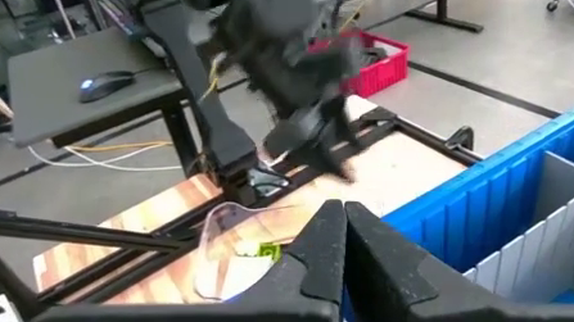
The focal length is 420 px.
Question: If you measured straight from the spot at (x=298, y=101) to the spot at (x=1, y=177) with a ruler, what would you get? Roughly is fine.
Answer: Approximately 268 cm.

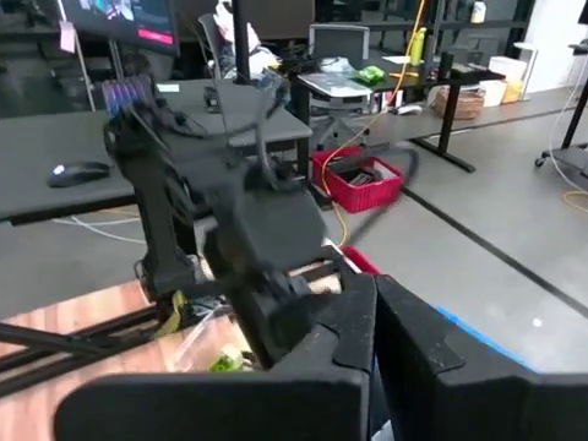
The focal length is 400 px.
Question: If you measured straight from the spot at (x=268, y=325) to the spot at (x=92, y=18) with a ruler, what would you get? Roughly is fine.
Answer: Approximately 113 cm.

